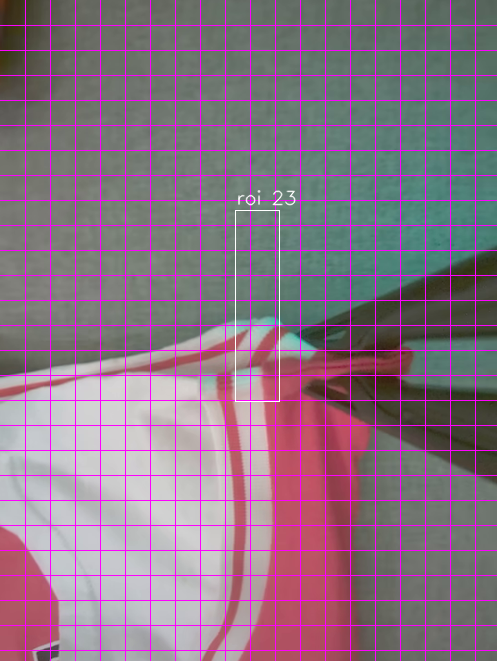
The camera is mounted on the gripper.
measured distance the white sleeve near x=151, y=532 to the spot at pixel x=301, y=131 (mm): 149
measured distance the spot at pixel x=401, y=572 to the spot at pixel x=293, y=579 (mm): 43
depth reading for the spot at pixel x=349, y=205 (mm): 114
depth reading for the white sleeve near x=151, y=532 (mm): 120
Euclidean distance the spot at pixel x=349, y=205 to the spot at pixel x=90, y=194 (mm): 94
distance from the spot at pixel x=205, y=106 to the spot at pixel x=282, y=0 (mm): 40
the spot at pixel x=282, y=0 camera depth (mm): 116
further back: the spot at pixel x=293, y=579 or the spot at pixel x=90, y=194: spot at pixel x=90, y=194
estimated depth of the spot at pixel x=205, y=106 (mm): 123
